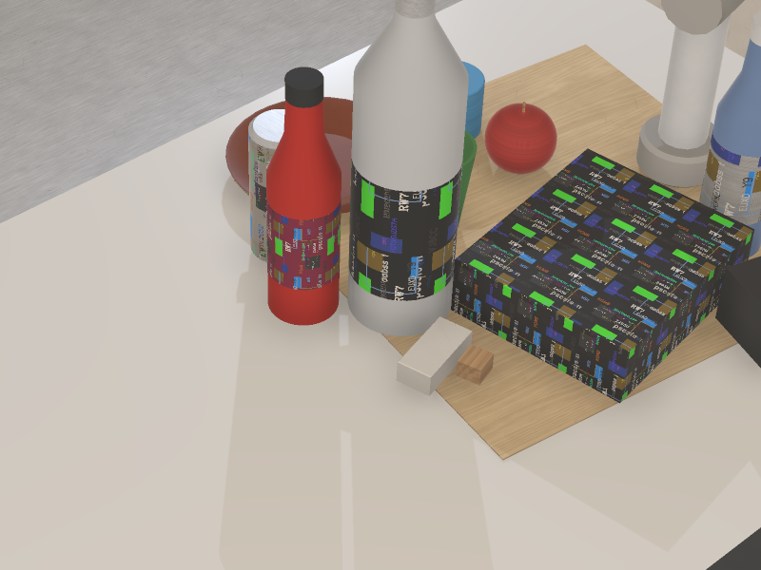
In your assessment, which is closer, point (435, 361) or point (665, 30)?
point (435, 361)

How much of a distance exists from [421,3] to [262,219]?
291 millimetres

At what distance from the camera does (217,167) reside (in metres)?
1.700

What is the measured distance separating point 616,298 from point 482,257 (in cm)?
11.6

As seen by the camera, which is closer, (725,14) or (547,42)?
(725,14)

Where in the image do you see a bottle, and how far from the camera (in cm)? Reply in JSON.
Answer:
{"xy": [303, 209], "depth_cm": 146.3}

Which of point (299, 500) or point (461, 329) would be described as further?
point (461, 329)

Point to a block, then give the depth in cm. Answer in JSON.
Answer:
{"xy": [475, 364], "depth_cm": 149.3}

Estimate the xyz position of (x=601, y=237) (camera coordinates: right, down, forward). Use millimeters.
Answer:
(185, -40, 1552)

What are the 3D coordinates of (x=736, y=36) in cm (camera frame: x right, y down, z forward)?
(39.7, -27.7, 206.9)

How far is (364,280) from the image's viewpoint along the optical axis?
1.514 meters

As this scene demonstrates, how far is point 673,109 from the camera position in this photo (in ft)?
5.447

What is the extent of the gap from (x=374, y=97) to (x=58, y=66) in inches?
71.04

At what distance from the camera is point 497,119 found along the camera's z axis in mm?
1677

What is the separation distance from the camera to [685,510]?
1409 millimetres

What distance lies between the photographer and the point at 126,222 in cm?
163.8

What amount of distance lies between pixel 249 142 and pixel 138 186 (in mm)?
187

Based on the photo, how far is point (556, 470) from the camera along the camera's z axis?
4.707 feet

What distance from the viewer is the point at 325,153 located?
1451 mm
